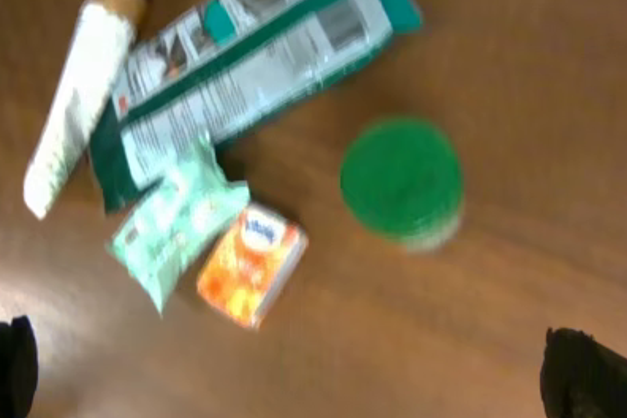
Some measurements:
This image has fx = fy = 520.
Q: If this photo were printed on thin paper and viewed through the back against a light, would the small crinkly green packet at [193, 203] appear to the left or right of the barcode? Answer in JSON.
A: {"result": "right"}
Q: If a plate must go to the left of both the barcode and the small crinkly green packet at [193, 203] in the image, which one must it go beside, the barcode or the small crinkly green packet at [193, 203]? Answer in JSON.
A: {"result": "the small crinkly green packet"}
